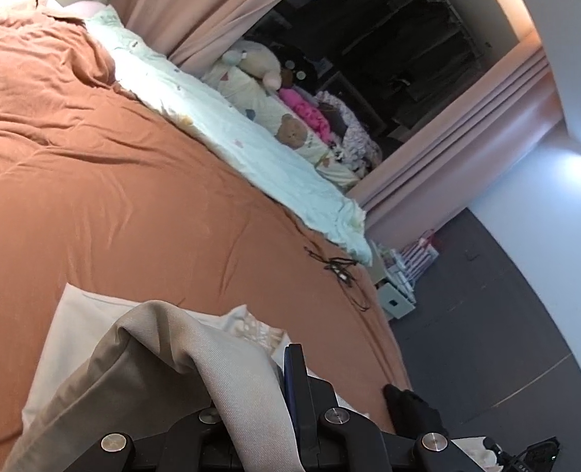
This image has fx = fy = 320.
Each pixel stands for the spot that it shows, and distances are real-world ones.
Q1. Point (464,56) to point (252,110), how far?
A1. Around 5.2 feet.

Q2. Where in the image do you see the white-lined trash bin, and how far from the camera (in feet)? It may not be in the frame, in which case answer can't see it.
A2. can't see it

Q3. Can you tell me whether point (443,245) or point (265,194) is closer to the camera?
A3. The nearer one is point (265,194).

